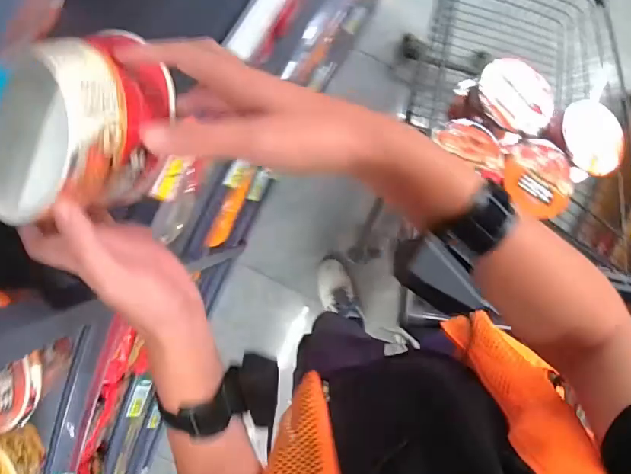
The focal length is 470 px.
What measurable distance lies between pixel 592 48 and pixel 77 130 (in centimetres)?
104.5

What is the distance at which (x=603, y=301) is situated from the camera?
300mm

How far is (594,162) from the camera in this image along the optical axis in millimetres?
769

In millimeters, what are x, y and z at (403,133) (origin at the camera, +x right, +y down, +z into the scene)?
(54, -65, 284)

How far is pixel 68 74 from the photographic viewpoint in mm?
241

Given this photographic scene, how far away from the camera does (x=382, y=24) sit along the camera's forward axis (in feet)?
4.845

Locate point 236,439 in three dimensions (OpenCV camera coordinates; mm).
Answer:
(-70, 169, 366)

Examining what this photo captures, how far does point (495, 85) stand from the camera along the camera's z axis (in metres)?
0.761

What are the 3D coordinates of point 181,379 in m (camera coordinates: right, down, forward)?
(-0.101, 0.102, 0.325)

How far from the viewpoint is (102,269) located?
0.266 meters

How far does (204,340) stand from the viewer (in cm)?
34.0

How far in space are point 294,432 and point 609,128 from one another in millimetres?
798

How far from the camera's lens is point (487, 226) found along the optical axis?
291 mm

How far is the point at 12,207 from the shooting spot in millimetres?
275
